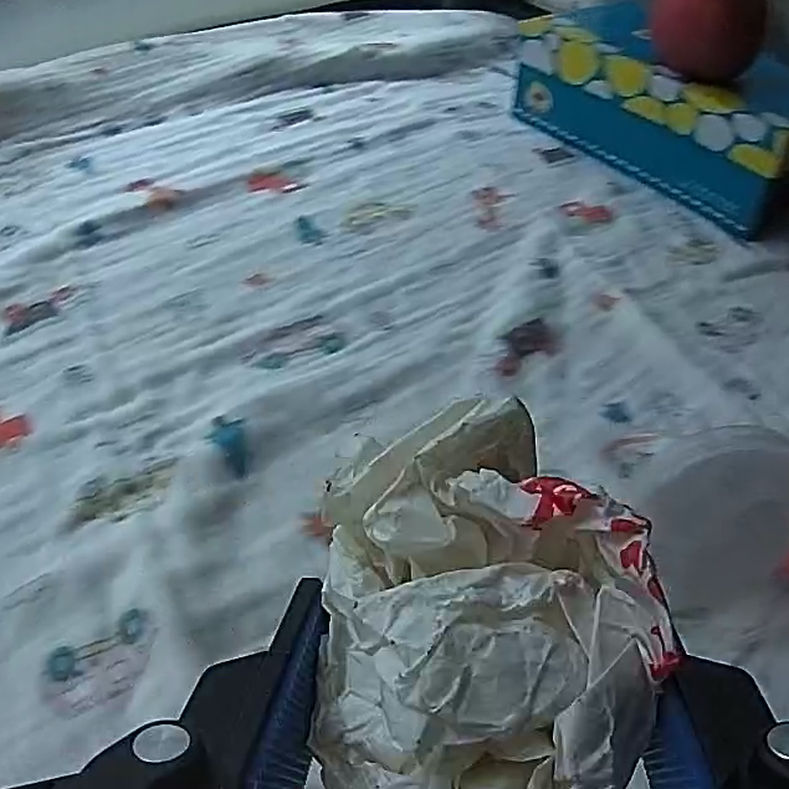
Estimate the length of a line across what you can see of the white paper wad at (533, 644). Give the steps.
Physical size ≈ 4.8 cm
Endpoints: (327, 634), (678, 651)
Size in pixels = √((678 − 327)² + (651 − 634)²) = 351 px
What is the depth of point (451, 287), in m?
0.41
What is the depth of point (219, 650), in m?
0.24
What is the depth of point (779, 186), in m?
0.47
